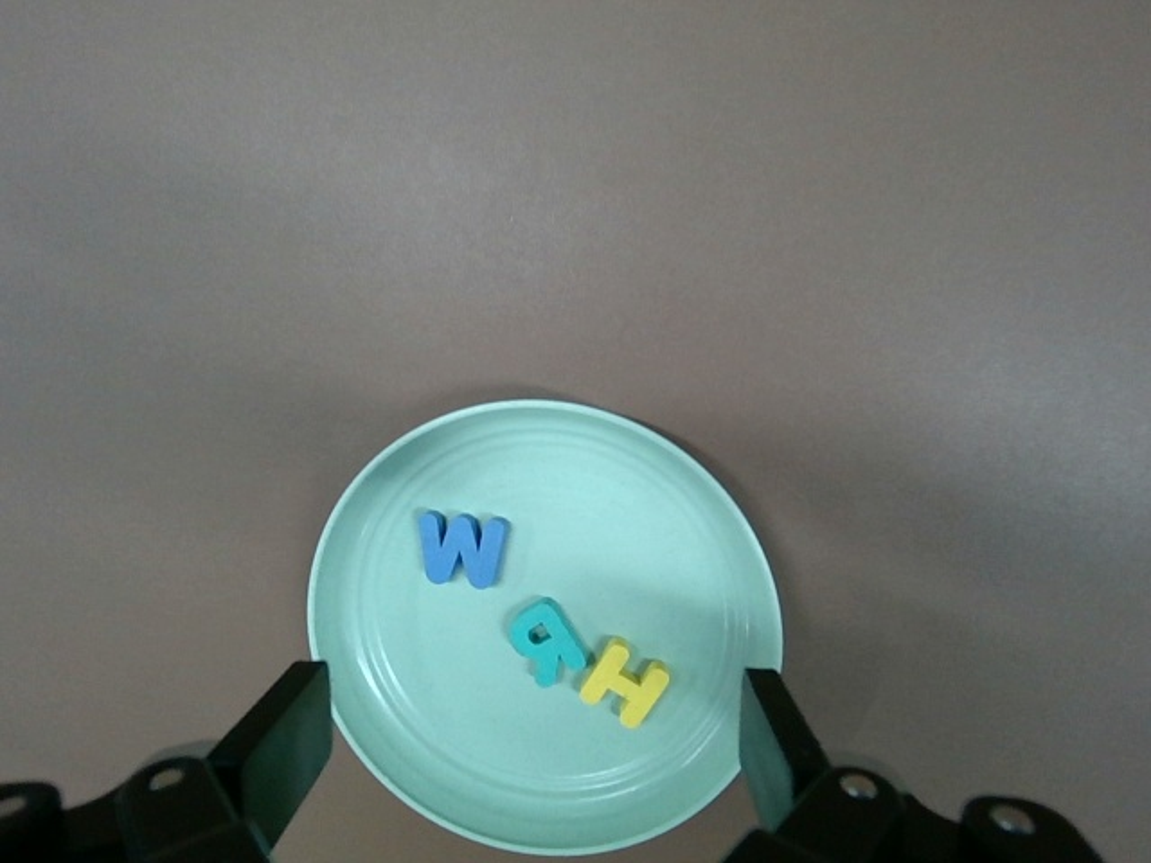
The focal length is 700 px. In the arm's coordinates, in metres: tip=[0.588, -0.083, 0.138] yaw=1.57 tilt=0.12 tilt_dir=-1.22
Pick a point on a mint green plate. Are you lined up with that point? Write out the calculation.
Mint green plate: pixel (624, 534)
Spot straight below the gripper: (593, 541)
Offset right in the image ≈ 0.013 m
Offset up in the image ≈ 0.003 m
Image right, in the arm's axes = (cos(yaw), sin(yaw)) = (cos(1.57), sin(1.57)) = (0.001, 1.000)
Image up, in the arm's axes = (-sin(yaw), cos(yaw)) = (-1.000, 0.001)
Move = offset right · image right + offset up · image up = 0.013 · (0.001, 1.000) + 0.003 · (-1.000, 0.001) = (-0.003, 0.013) m
New position = tip + move = (0.588, -0.083) + (-0.003, 0.013) = (0.585, -0.070) m
Length of the move = √((-0.003)² + 0.013²) = 0.013 m
Lined up (within 0.02 m)? 0.013 < 0.02, so yes
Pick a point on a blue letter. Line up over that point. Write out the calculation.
Blue letter: pixel (454, 543)
Spot straight below the gripper: (593, 541)
Offset right in the image ≈ -0.061 m
Offset up in the image ≈ -0.001 m
Image right, in the arm's axes = (cos(yaw), sin(yaw)) = (cos(1.57), sin(1.57)) = (0.001, 1.000)
Image up, in the arm's axes = (-sin(yaw), cos(yaw)) = (-1.000, 0.001)
Move = offset right · image right + offset up · image up = -0.061 · (0.001, 1.000) + (-0.001) · (-1.000, 0.001) = (0.001, -0.061) m
New position = tip + move = (0.588, -0.083) + (0.001, -0.061) = (0.589, -0.144) m
Length of the move = √(0.001² + (-0.061)²) = 0.061 m
Already lined up (within 0.02 m)? 0.061 ≥ 0.02, so no
